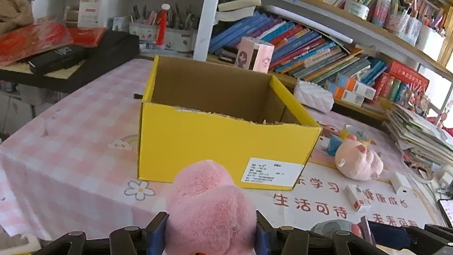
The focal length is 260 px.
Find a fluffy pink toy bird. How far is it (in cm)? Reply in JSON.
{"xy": [209, 217], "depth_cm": 11.7}
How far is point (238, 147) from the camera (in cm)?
32.1
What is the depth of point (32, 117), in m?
1.064
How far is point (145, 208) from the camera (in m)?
0.306
